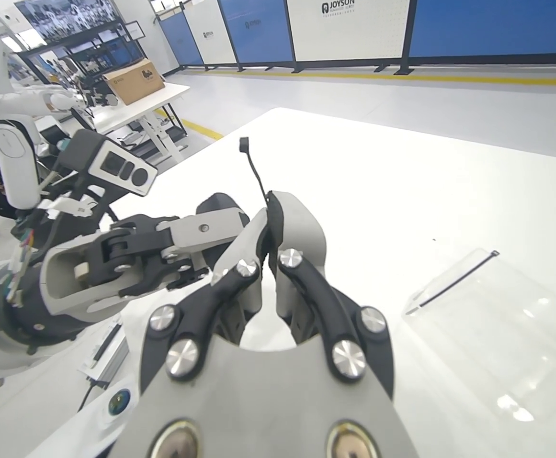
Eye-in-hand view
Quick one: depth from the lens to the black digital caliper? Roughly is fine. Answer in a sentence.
This image doesn't seem to have a black digital caliper in it.
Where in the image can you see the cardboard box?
134,81
